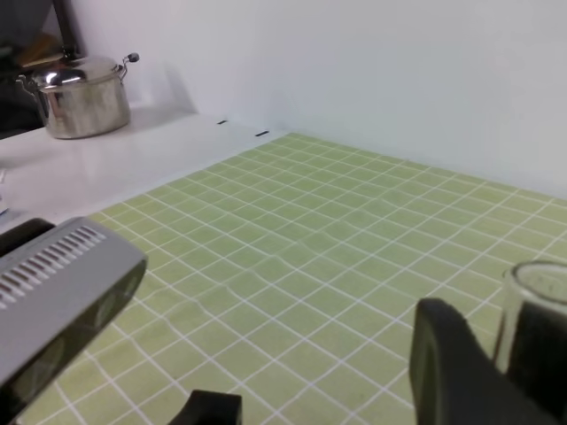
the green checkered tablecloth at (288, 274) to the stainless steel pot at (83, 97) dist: 77.4 centimeters.
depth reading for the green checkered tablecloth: 61.4 centimeters.
